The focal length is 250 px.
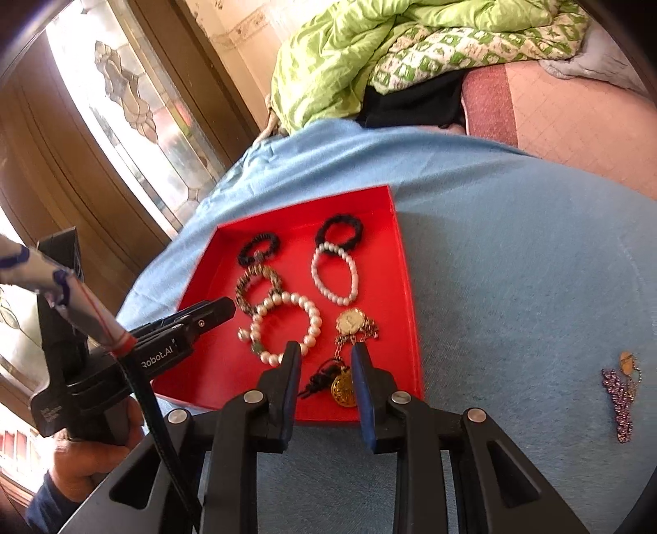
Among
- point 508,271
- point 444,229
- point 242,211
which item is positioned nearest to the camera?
point 508,271

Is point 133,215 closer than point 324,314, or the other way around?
point 324,314

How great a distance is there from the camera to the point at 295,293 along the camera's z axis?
24.4cm

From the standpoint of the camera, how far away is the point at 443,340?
0.171 m

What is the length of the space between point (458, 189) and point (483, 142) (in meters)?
0.166

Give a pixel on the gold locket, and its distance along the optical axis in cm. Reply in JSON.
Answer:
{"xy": [343, 388], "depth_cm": 16.3}

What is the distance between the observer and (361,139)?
37.7 centimetres

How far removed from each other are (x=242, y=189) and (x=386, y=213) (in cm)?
32.3

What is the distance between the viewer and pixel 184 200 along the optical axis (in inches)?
31.99

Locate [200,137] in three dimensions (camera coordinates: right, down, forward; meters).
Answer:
(-0.481, -0.567, 0.774)

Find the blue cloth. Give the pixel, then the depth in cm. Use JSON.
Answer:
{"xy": [513, 246], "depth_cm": 19.4}

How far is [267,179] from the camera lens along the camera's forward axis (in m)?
0.441

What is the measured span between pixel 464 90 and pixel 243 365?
581 millimetres

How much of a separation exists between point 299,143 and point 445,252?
437 mm

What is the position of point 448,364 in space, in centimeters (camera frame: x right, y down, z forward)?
(8.8, 5.8, 15.8)

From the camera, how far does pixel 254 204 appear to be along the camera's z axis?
399 mm

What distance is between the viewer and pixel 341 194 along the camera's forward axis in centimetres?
27.5

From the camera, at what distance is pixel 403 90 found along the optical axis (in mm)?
393

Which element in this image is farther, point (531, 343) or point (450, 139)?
point (450, 139)
